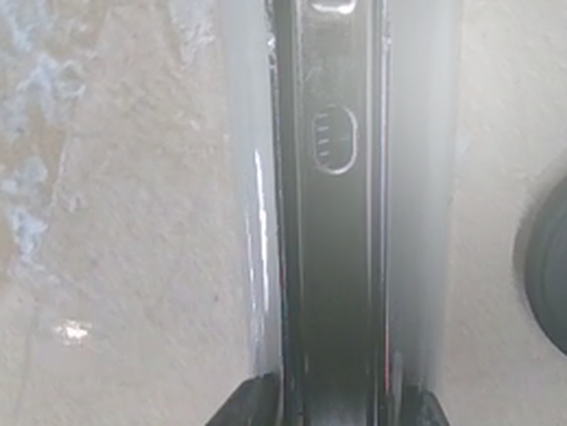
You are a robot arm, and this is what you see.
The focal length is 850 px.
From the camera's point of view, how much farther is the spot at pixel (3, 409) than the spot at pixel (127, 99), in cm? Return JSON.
{"result_cm": 2.8}
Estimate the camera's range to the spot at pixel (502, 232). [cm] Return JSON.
{"result_cm": 14.3}
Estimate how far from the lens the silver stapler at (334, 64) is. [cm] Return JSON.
{"result_cm": 11.6}
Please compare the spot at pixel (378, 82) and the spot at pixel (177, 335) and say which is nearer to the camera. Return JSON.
{"result": "spot at pixel (378, 82)"}
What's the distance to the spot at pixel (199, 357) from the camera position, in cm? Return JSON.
{"result_cm": 16.4}
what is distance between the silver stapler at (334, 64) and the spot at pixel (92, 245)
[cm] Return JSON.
{"result_cm": 6.6}
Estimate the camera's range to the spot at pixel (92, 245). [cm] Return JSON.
{"result_cm": 16.1}
